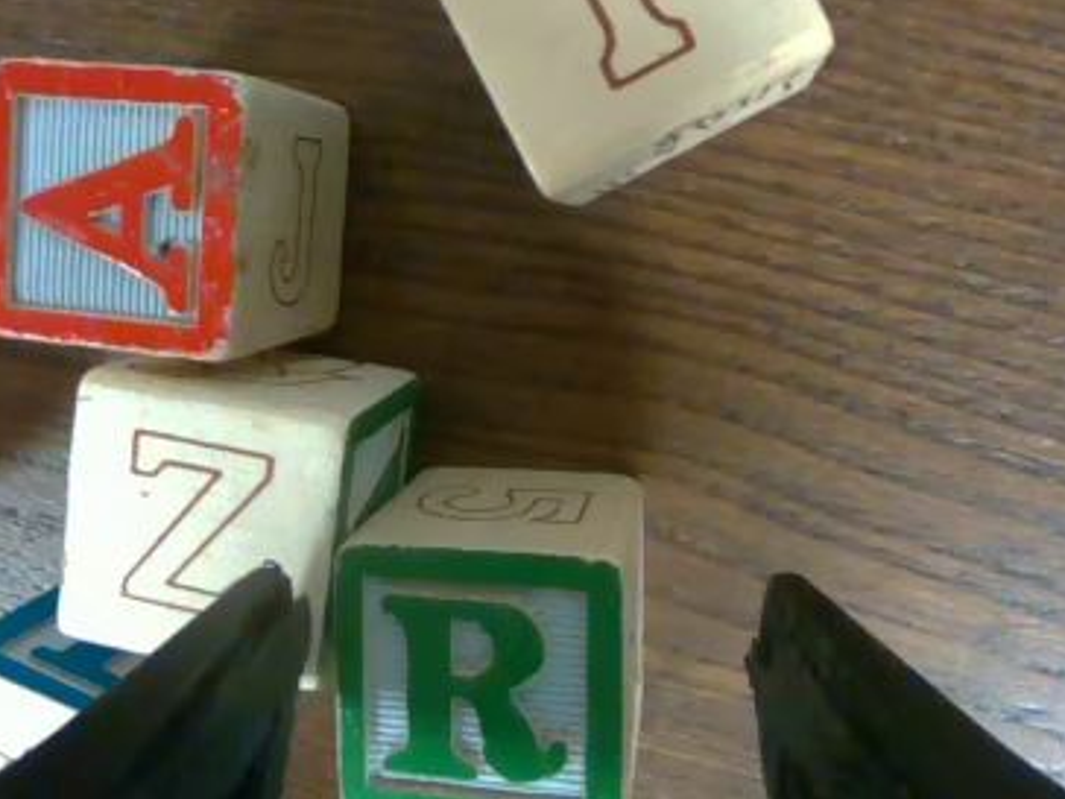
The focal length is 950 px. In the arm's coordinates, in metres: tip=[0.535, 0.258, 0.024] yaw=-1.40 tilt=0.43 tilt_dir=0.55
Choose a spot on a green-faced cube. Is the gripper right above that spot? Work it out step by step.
Green-faced cube: at (244, 455)
Going straight down, the gripper lands at: (522, 621)
Gap right in the picture ≈ -0.029 m
Gap up in the picture ≈ 0.016 m
Picture right, in the arm's axes = (cos(yaw), sin(yaw)) = (cos(-1.40), sin(-1.40)) = (0.170, -0.985)
Picture up, in the arm's axes = (-sin(yaw), cos(yaw)) = (0.985, 0.170)
Move = gap right × picture right + gap up × picture up = -0.029 × (0.170, -0.985) + 0.016 × (0.985, 0.170) = (0.011, 0.031) m
Target = tip + move = (0.535, 0.258) + (0.011, 0.031) = (0.546, 0.289) m
Distance to move = √(0.011² + 0.031²) = 0.033 m
Lined up (within 0.02 m)? 0.033 ≥ 0.02, so no
